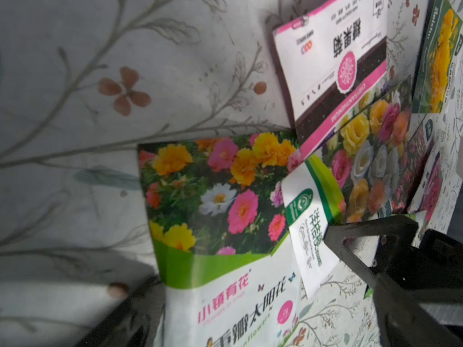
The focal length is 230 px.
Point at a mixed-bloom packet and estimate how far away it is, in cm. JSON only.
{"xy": [211, 182], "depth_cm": 10.1}
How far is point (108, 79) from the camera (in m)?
0.072
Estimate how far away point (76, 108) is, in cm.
6.8
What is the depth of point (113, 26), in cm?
7.0
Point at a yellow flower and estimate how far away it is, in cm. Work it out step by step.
Position in the image: (172, 158)
Edge pixels: (153, 167), (187, 151)
Size in pixels = √((187 − 153)² + (167 − 151)²) = 38 px
Actual size ≈ 1.4 cm
Distance from the camera = focal length × actual size / size in pixels = 230 × 1.4 / 38 = 8.5 cm
